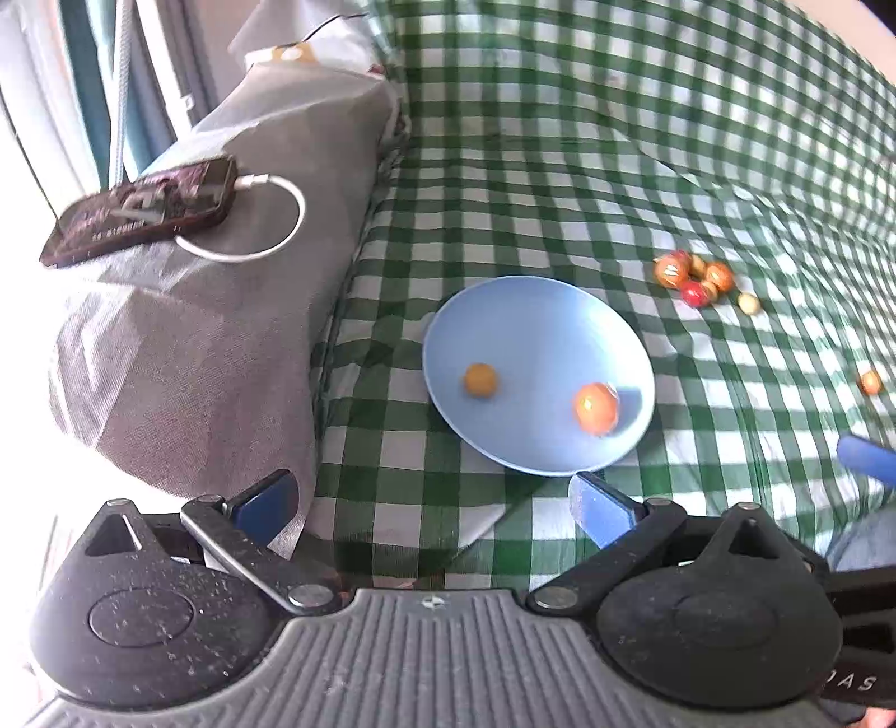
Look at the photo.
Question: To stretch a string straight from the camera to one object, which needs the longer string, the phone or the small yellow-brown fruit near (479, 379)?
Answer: The small yellow-brown fruit

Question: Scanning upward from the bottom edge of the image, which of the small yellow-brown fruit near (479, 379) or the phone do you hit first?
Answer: The small yellow-brown fruit

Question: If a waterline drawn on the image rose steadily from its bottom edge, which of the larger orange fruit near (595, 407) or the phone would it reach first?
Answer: The larger orange fruit

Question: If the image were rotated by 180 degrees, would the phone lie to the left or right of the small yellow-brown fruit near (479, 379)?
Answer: Right

